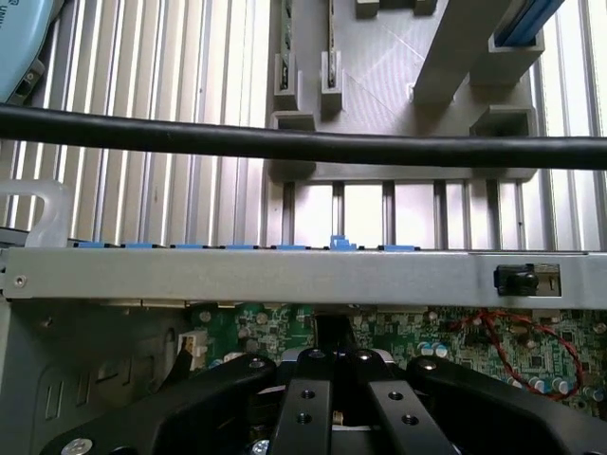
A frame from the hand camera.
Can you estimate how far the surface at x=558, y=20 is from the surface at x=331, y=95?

20.4cm

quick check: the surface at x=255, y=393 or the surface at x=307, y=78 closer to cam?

The surface at x=255, y=393

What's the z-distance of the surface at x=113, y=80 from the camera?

32.6cm

